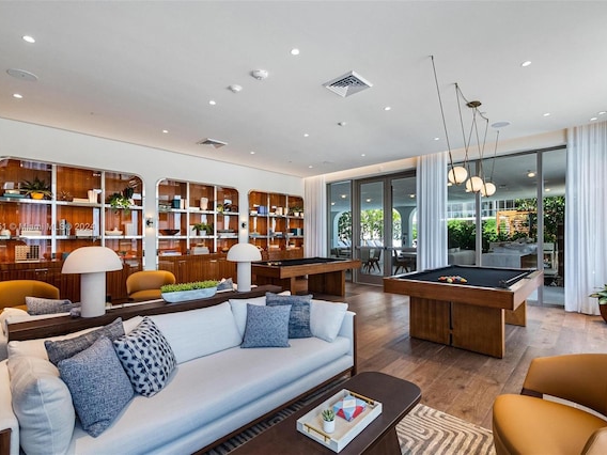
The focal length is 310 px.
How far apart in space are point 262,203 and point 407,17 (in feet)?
23.5

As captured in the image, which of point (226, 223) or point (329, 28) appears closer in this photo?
point (329, 28)

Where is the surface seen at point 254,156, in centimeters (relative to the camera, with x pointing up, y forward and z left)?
(166, 727, 114)

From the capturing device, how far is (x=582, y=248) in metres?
5.50

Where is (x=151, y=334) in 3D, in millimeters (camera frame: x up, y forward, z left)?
(-745, 2146, 1057)

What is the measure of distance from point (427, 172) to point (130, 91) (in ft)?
20.2

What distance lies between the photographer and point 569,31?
111 inches

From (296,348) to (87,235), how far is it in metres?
5.19

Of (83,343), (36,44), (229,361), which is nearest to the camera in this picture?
(83,343)

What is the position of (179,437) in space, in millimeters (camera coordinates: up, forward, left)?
(-1187, 1750, 704)

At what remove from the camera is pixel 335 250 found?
9902mm

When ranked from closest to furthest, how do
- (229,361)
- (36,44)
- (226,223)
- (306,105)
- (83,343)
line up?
(83,343), (229,361), (36,44), (306,105), (226,223)

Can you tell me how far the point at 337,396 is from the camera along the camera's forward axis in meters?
1.86

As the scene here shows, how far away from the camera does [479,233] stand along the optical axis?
685 cm

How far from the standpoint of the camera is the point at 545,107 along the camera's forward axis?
4532mm

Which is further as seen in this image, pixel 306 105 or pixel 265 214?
pixel 265 214

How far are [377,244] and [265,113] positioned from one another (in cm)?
534

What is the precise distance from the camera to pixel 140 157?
6.41 meters

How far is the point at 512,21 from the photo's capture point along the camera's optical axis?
2.67m

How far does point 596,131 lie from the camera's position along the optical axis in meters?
5.34

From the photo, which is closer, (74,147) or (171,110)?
(171,110)

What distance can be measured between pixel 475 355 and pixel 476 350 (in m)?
0.09

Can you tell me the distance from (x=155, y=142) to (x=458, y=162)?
660 cm
